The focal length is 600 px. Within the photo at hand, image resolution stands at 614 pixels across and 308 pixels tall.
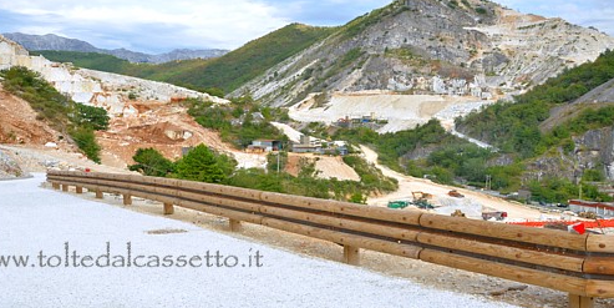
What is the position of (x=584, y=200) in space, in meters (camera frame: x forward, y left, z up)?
(66.11, -29.65, -4.90)

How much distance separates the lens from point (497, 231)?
5895 mm

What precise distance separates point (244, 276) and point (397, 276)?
1773 mm

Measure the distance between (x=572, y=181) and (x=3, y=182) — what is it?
7005 centimetres

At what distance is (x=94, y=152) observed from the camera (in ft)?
142

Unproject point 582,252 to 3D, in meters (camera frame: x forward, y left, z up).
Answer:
(5.25, -2.33, -0.83)

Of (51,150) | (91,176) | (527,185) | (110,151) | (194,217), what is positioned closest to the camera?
(194,217)

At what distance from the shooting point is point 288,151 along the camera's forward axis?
61647mm

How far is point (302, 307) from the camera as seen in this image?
17.6 feet

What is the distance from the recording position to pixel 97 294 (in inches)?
227

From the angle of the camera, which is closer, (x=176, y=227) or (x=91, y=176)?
(x=176, y=227)

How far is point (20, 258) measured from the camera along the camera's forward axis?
7441 mm

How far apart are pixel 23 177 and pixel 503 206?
46.9 metres

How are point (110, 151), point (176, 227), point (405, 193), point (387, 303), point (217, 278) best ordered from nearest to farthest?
point (387, 303) < point (217, 278) < point (176, 227) < point (110, 151) < point (405, 193)

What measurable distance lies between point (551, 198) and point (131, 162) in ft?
153

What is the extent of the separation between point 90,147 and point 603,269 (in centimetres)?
4284

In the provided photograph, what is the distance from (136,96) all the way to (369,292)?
70.6 m

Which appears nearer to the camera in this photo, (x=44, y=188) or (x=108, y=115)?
(x=44, y=188)

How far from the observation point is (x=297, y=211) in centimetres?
850

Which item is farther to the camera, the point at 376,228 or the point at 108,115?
the point at 108,115

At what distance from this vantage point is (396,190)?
62731 millimetres

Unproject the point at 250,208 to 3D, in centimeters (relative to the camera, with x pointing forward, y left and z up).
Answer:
(944, 88, -86)

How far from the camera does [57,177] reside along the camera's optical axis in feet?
60.4
